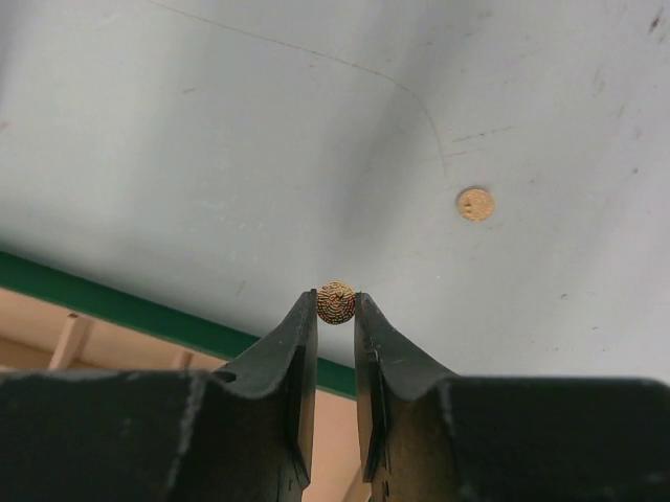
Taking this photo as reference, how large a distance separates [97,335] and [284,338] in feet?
0.454

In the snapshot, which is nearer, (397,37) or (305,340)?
(305,340)

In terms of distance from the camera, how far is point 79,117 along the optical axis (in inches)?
6.62

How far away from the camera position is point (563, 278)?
19.9 centimetres

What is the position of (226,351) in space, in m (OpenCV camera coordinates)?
(-0.050, 0.044, 0.181)

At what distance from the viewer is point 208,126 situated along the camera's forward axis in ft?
0.564

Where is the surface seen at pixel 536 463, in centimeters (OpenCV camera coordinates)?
(1.5, 1.6, 3.0)

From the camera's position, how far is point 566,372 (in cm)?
21.5

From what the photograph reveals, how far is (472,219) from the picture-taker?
7.11 inches

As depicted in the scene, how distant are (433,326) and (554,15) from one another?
0.145m

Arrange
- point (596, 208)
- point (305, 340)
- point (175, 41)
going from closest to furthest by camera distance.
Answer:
1. point (305, 340)
2. point (175, 41)
3. point (596, 208)

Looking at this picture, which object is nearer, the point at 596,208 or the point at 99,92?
the point at 99,92

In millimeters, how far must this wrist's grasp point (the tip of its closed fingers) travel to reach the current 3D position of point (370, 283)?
48

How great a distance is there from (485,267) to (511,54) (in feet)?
0.306

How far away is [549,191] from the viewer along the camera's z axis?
0.187 metres

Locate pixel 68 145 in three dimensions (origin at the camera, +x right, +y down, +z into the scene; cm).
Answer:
(-11.5, -4.6, 17.1)

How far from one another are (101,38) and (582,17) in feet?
0.639

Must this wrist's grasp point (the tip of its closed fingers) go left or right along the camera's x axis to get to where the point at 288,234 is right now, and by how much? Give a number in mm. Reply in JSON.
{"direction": "left", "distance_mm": 22}

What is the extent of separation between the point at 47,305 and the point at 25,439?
0.190 m

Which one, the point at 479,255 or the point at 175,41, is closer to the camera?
the point at 175,41

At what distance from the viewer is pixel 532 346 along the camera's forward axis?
209mm

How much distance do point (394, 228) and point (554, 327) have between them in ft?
0.326

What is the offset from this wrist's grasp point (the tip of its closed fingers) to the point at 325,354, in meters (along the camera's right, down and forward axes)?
(-0.006, 0.033, 0.055)

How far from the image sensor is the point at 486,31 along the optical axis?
166 millimetres

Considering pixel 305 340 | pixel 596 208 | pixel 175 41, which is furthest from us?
pixel 596 208

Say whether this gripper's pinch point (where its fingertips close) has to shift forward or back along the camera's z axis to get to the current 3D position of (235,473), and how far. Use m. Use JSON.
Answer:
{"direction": "back", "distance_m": 0.105}

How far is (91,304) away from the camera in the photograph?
0.174 meters
